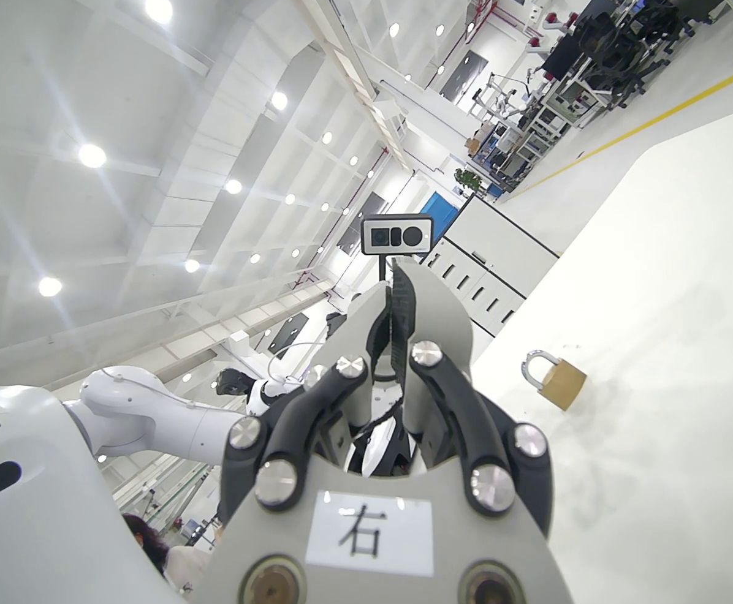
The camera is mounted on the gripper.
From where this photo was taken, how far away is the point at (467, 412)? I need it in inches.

approx. 3.2 inches

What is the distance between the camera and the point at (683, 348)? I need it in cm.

approx. 21.6 centimeters

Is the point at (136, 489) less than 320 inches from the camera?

yes

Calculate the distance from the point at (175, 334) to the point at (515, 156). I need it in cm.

approx. 750.0 centimeters

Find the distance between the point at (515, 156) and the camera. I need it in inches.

approx. 217.0 inches

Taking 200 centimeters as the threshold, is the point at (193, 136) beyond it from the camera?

yes

